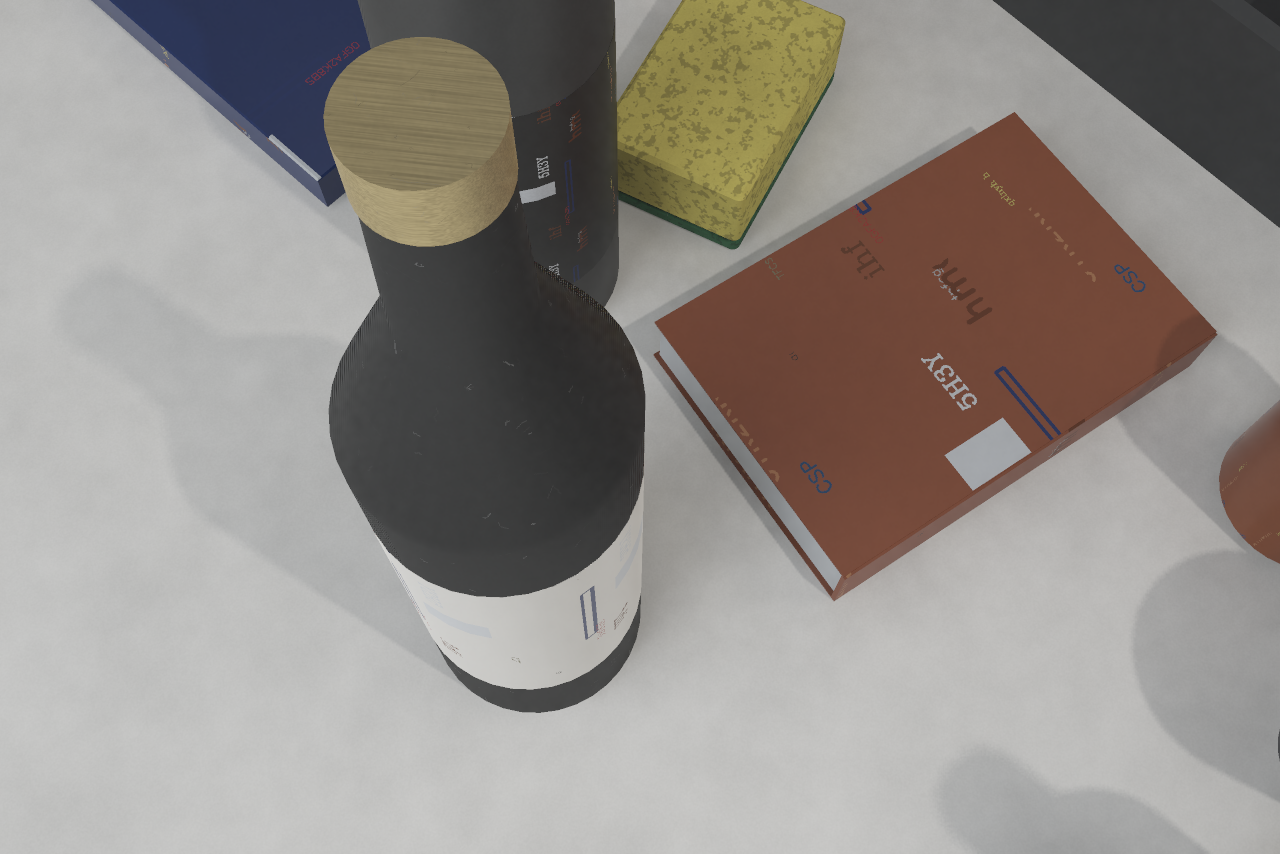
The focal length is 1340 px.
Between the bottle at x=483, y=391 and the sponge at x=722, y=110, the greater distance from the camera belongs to the sponge.
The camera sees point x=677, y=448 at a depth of 0.519 meters.
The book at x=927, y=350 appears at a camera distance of 0.504 meters.
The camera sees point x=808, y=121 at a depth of 0.574 meters.
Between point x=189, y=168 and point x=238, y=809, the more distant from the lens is point x=189, y=168.
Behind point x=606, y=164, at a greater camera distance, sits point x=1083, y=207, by 0.071 meters.
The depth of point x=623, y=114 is 0.532 meters.
